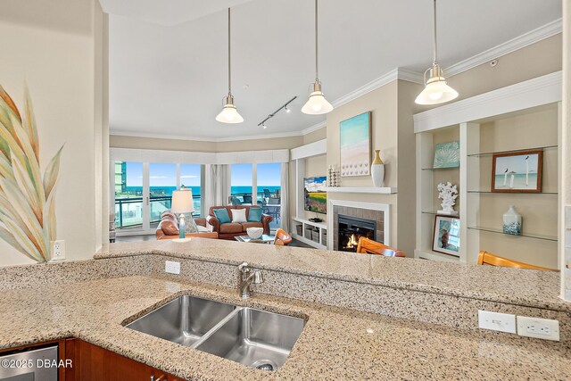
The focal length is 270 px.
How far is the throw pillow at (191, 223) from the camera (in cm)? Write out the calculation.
Edges: (188, 213), (192, 233)
True size ≈ 37.5 cm
Size in the image = √((192 − 188)² + (233 − 213)²) = 20 px
Distance from the camera = focal length × true size / size in the image = 270 × 37.5 / 20 = 506.2 cm
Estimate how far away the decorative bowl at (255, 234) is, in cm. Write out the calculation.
Edges: (246, 230), (263, 230)
True size ≈ 33.3 cm
Size in the image = 263 − 246 = 17 px
Distance from the camera = focal length × true size / size in the image = 270 × 33.3 / 17 = 528.9 cm
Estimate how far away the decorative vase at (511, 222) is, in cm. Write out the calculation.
Edges: (512, 205), (512, 234)
True size ≈ 29.3 cm
Size in the image = 234 − 205 = 29 px
Distance from the camera = focal length × true size / size in the image = 270 × 29.3 / 29 = 272.8 cm
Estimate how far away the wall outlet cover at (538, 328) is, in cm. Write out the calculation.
Edges: (516, 325), (559, 331)
True size ≈ 15.5 cm
Size in the image = √((559 − 516)² + (331 − 325)²) = 43 px
Distance from the camera = focal length × true size / size in the image = 270 × 15.5 / 43 = 97.3 cm
